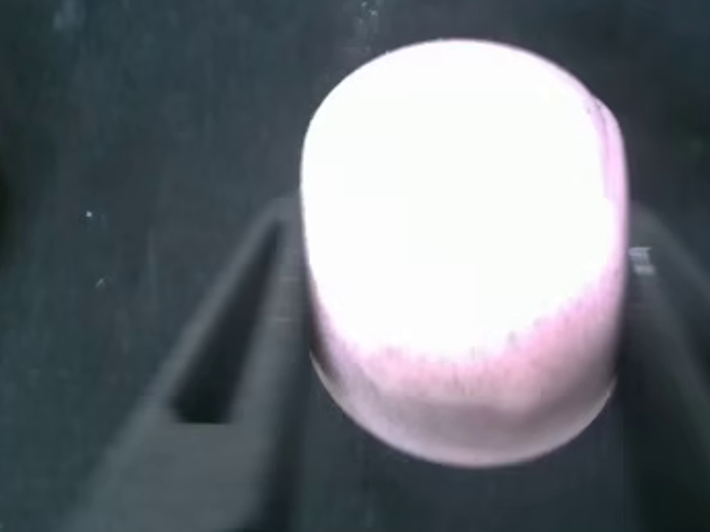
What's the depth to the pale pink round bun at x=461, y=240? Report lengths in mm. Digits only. 91
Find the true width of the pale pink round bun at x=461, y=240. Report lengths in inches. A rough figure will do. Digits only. 2
